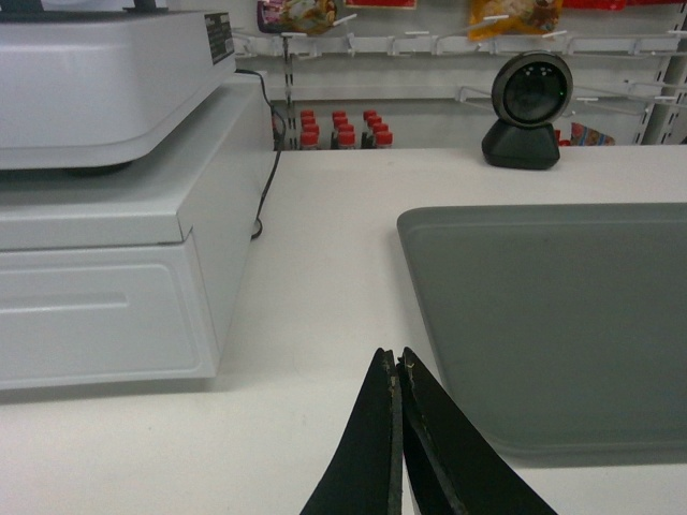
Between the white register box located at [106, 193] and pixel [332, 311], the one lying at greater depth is pixel [332, 311].
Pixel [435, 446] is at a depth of 7.1cm.
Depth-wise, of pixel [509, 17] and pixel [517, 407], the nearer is pixel [517, 407].
